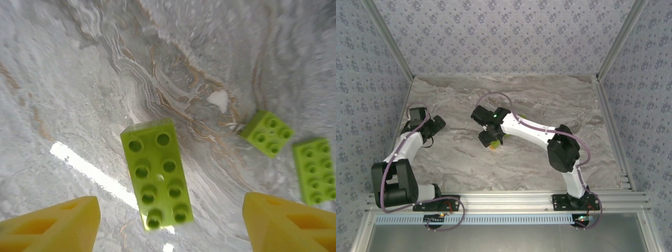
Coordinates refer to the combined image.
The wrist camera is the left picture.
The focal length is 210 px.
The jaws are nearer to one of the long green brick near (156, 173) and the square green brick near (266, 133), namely the long green brick.
